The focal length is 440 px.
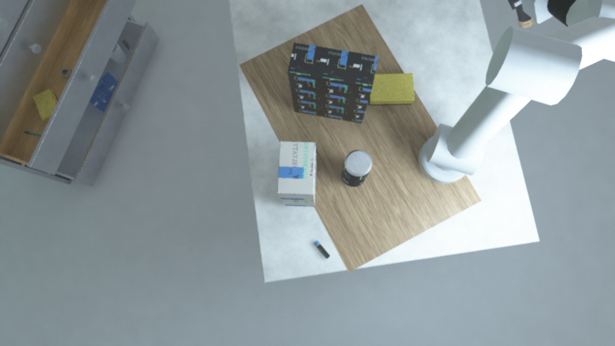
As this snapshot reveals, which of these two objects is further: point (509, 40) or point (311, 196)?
point (311, 196)

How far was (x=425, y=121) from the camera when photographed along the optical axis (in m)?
1.000

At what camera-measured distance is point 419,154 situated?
0.979 m

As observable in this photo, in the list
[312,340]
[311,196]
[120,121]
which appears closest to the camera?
[311,196]

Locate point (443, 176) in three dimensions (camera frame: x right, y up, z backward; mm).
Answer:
(290, -8, -939)

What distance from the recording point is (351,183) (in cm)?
93.4

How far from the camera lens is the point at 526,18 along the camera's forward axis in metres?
0.947

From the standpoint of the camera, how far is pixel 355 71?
0.794 m

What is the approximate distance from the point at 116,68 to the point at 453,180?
1440mm

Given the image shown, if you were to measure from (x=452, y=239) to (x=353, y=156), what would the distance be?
0.299 meters

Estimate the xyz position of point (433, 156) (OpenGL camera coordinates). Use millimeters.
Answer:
(245, 33, -861)

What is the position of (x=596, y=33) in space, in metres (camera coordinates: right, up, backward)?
(0.397, 0.192, -0.606)

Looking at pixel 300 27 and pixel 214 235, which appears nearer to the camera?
pixel 300 27

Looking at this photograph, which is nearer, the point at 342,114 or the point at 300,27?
the point at 342,114

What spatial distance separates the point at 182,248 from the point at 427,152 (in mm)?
1062

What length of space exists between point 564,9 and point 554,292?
3.957 feet

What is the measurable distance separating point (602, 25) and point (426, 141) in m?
0.424

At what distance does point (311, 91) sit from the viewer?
86.8 centimetres

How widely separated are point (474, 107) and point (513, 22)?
1320 millimetres

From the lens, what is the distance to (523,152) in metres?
1.684

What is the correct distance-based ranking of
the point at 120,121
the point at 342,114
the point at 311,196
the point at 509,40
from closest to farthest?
the point at 509,40
the point at 311,196
the point at 342,114
the point at 120,121

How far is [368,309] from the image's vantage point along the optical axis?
1.591 m

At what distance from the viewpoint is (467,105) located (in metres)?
1.004
